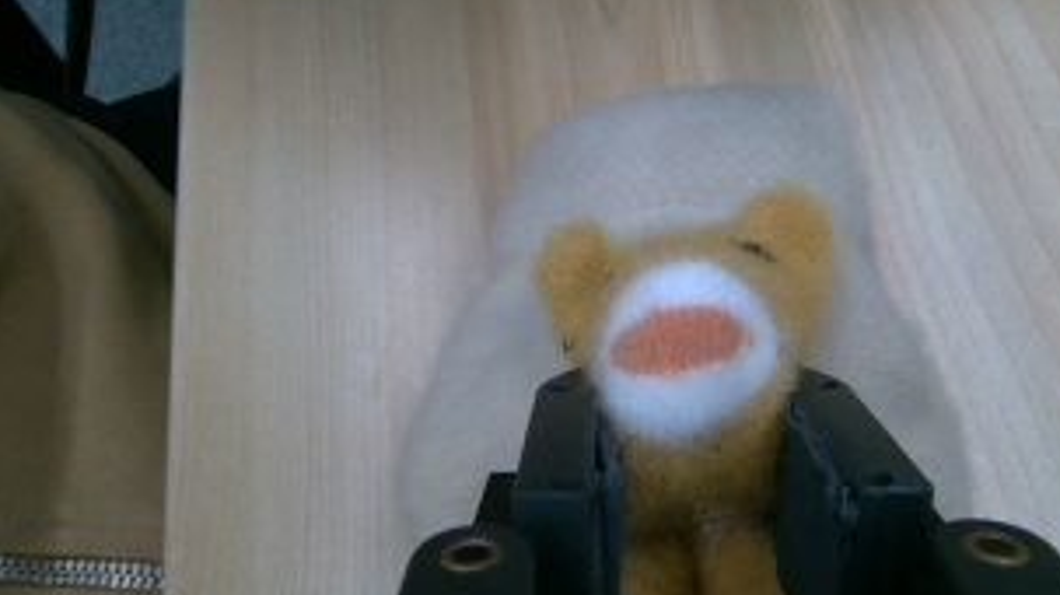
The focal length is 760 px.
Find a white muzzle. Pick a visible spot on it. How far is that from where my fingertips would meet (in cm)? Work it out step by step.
Where the fingertips would meet: pixel (681, 418), depth ≈ 11.2 cm
White muzzle: pixel (687, 330), depth ≈ 7.9 cm
Ahead = object depth - fingertip depth = 7.9 - 11.2 = -3.3 cm
Right of the fingertips ≈ -0.2 cm
Down from the fingertips ≈ -1.1 cm
Distance = √(ahead² + right² + down²) = √((-3.3)² + (-0.2)² + (-1.1)²) = 3.5 cm
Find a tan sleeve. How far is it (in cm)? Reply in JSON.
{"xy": [5, 393], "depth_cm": 19.4}
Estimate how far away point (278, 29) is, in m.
0.219
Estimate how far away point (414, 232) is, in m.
0.199
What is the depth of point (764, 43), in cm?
20.9
